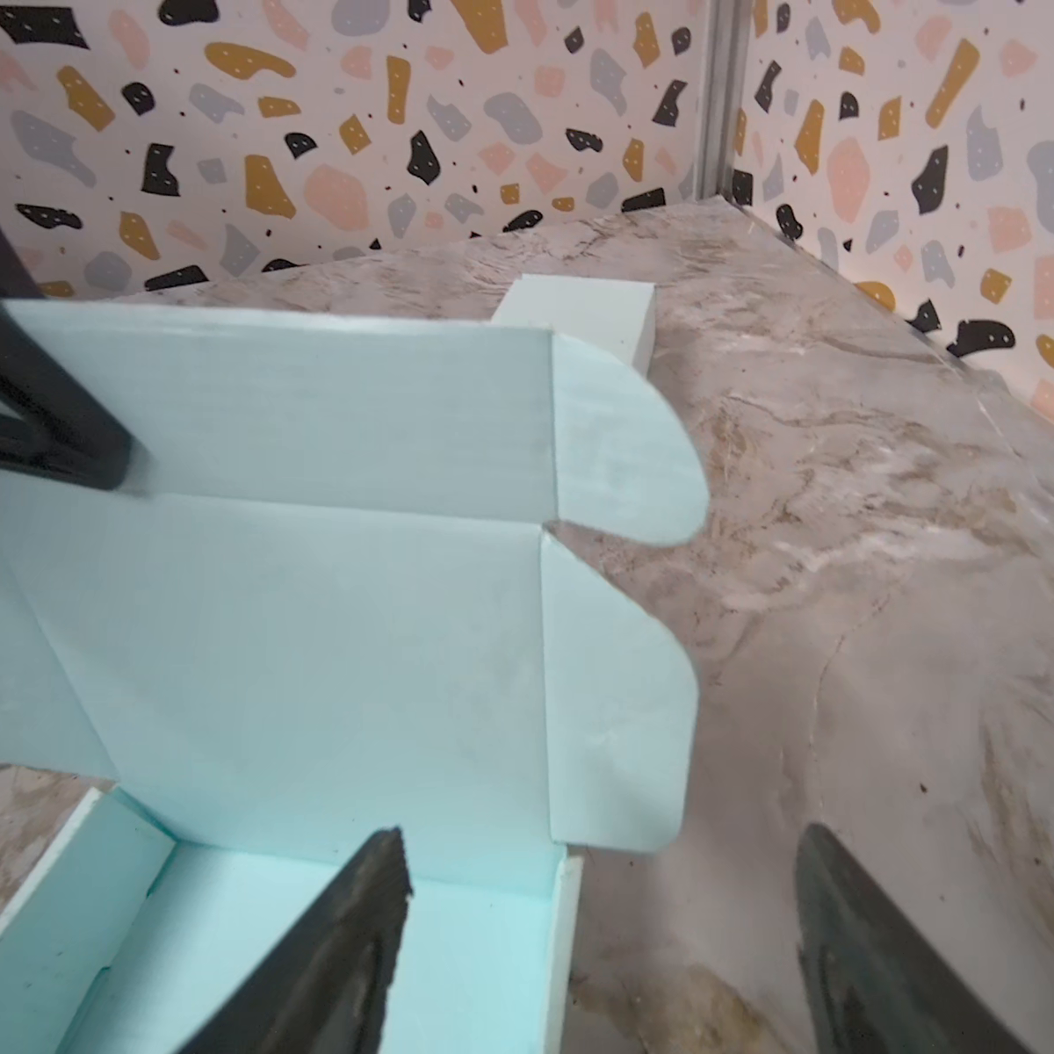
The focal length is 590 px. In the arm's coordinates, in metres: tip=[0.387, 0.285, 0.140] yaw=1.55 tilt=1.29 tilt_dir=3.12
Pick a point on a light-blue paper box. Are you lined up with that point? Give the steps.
Light-blue paper box: pixel (306, 634)
Spot straight below the gripper: (588, 1019)
Offset right in the image ~ -0.071 m
Offset up in the image ~ 0.055 m
Image right, in the arm's axes = (cos(yaw), sin(yaw)) = (cos(1.55), sin(1.55)) = (0.021, 1.000)
Image up, in the arm's axes = (-sin(yaw), cos(yaw)) = (-1.000, 0.021)
Move = offset right * image right + offset up * image up = -0.071 * (0.021, 1.000) + 0.055 * (-1.000, 0.021) = (-0.056, -0.070) m
Target = tip + move = (0.387, 0.285) + (-0.056, -0.070) = (0.331, 0.215) m
Length of the move = sqrt((-0.056)**2 + (-0.070)**2) = 0.090 m
Lined up (within 0.02 m)? 0.090 >= 0.02, so no
